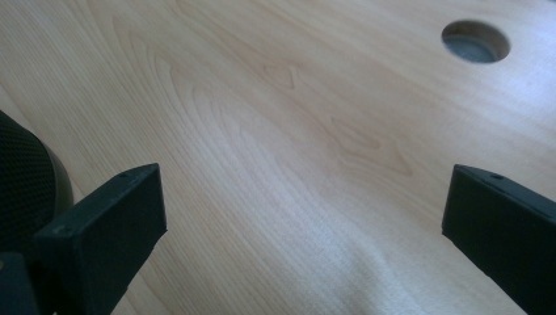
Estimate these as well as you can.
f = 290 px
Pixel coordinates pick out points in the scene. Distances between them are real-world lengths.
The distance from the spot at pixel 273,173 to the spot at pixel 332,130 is 5 centimetres.
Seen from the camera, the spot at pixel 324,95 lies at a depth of 21 centimetres.
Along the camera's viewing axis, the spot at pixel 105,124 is 20 centimetres out.
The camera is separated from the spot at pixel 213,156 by 19 centimetres.
